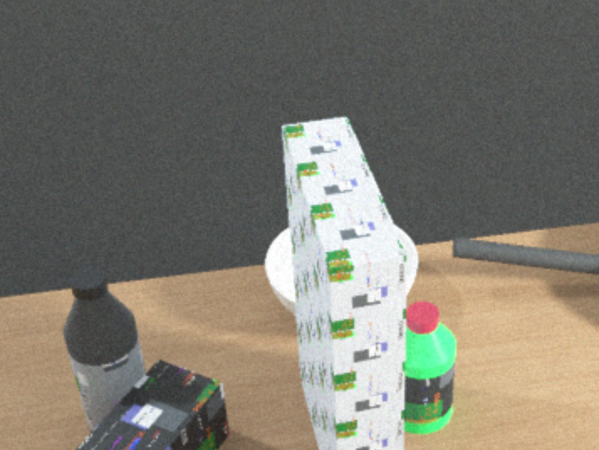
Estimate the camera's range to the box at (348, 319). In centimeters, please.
The photo places the box at (348, 319) at a depth of 71.5cm.
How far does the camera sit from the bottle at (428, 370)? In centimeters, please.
The camera sees the bottle at (428, 370) at a depth of 89.7cm.
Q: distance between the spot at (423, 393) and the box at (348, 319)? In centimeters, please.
As the crow flies, the spot at (423, 393) to the box at (348, 319) is 23.3cm.
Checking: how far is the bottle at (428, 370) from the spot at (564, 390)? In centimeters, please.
Straight-line distance, the bottle at (428, 370) to the spot at (564, 390): 17.5cm.
